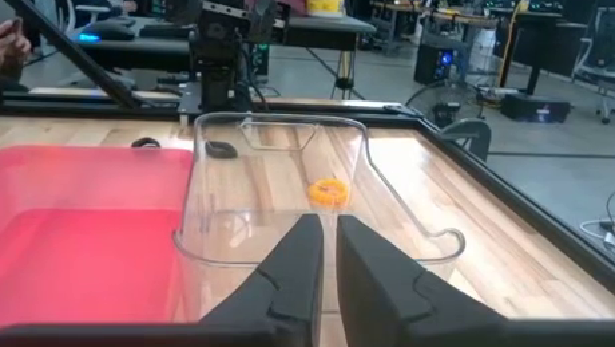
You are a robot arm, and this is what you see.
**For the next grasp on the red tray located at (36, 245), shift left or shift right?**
left

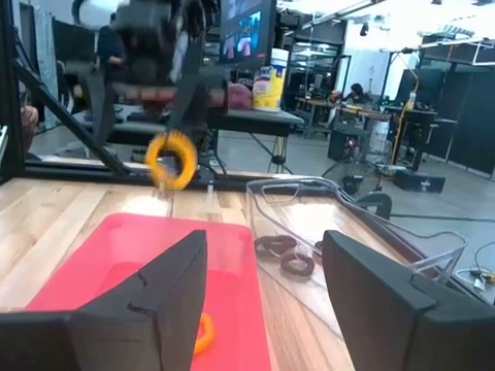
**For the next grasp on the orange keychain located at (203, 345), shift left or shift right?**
left

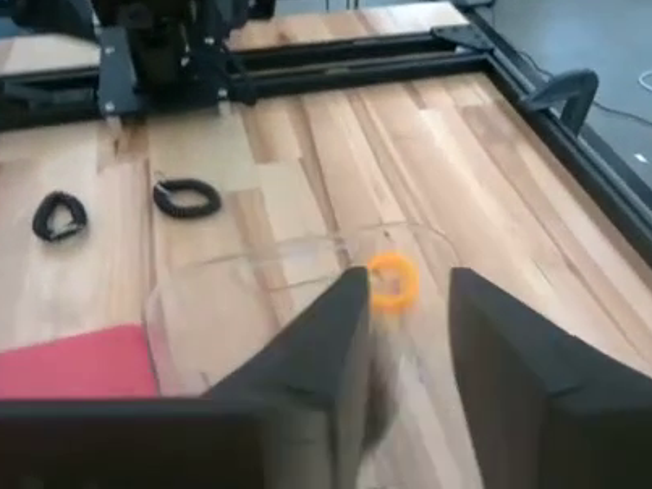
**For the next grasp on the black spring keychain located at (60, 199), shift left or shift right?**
left

